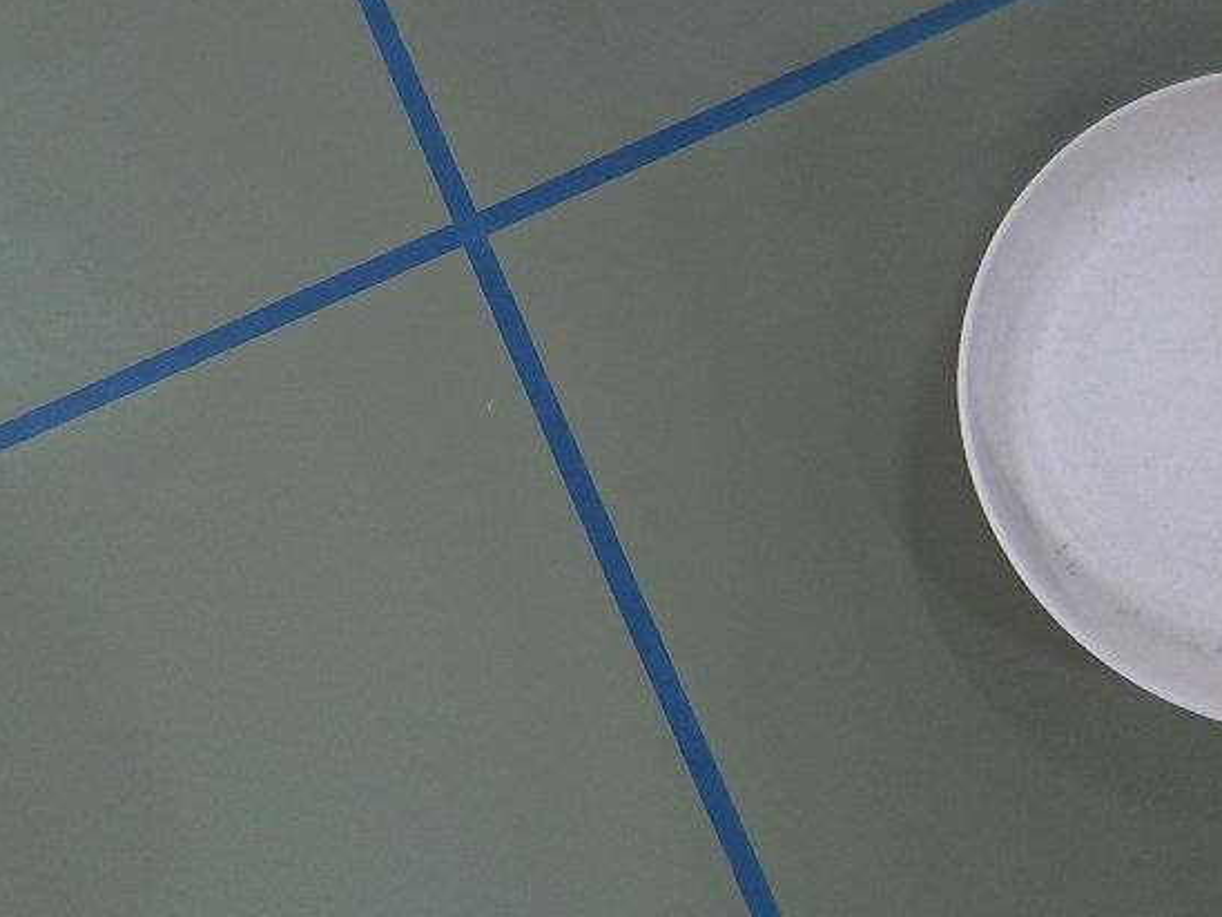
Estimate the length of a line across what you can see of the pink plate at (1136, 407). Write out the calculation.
Real span ≈ 18.7 cm
Edge pixels: (1100, 121), (1100, 659)
Span in the image = 659 − 121 = 538 px
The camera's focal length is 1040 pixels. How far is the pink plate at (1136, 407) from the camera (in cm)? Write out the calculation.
Depth = focal length × real span ÷ span in the image = 1040 × 18.7 ÷ 538 = 36.1 cm
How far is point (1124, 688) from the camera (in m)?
0.374
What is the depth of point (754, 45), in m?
0.402
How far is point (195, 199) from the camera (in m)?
0.413
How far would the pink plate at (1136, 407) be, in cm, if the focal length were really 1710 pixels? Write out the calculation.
Depth = focal length × real span ÷ span in the image = 1710 × 18.7 ÷ 538 = 59.4 cm
